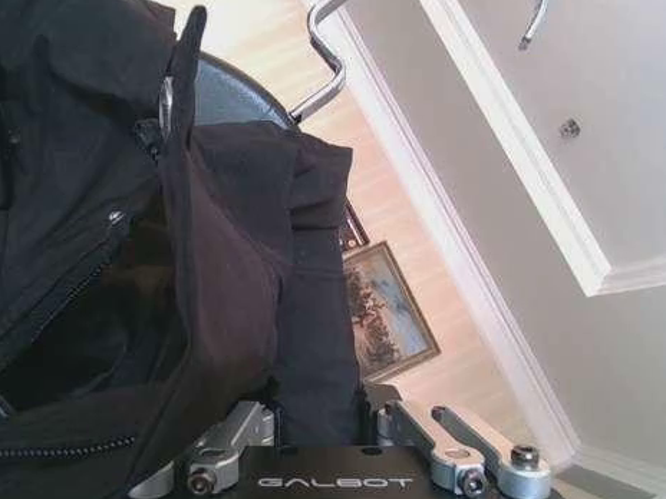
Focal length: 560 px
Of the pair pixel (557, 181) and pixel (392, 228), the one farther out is pixel (392, 228).
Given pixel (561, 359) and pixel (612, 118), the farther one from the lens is pixel (561, 359).
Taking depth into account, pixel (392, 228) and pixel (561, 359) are 4 ft apart.
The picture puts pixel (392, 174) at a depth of 13 ft.
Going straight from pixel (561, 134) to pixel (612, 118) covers 1 ft.
